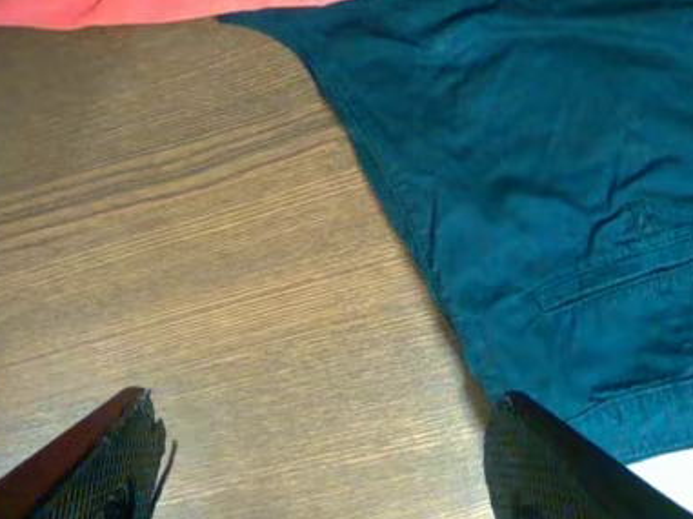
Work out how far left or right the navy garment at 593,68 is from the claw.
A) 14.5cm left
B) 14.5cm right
B)
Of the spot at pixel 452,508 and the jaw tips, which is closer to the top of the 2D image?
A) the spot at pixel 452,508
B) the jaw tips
B)
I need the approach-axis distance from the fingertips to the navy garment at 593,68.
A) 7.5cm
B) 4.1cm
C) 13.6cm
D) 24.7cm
D)
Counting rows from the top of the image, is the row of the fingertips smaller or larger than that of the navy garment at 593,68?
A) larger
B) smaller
A)
